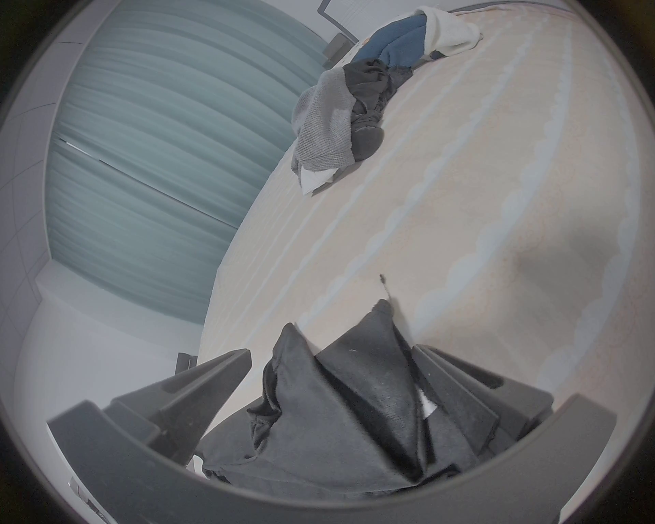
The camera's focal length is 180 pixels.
- d_depth(pixel (316, 174), pixel (334, 326)): 10.5 cm.
- farther one between pixel (213, 304) and pixel (381, 175): Pixel (213, 304).
- measured depth of pixel (409, 216): 14.2 cm.
- pixel (229, 273) depth estimate: 75.0 cm.
- measured depth of pixel (405, 205): 15.0 cm.
